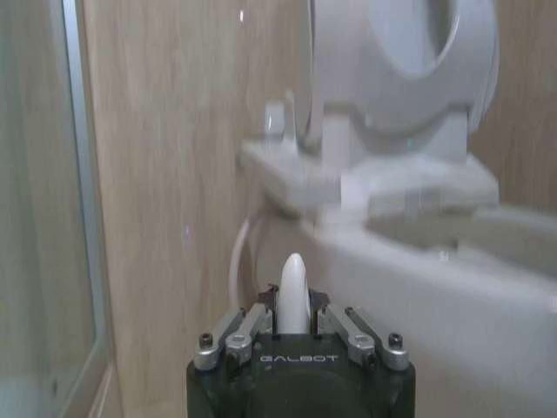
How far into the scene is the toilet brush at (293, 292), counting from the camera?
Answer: 18.3 cm
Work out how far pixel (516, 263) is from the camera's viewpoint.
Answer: 47.7 cm
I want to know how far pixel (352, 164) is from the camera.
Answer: 50.3 cm
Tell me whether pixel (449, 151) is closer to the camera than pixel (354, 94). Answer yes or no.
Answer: no
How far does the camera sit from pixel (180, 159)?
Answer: 69.9 cm
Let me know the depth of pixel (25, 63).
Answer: 56.2 cm
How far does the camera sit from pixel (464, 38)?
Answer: 51.0 cm
